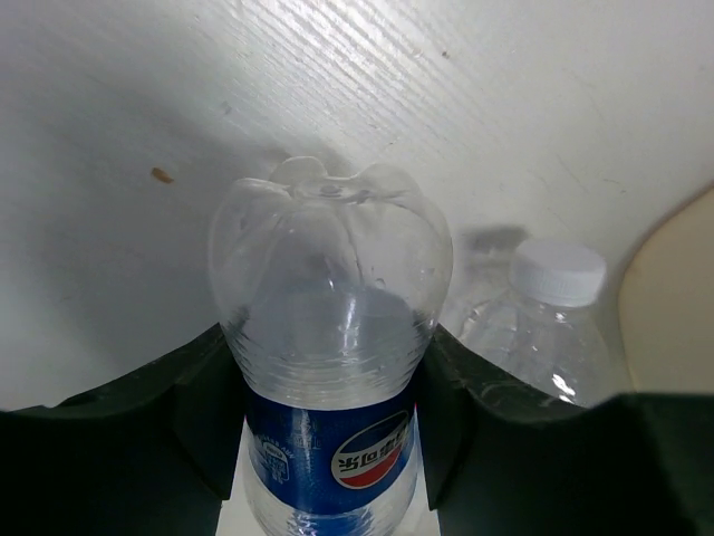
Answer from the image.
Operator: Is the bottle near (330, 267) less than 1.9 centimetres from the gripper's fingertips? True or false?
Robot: False
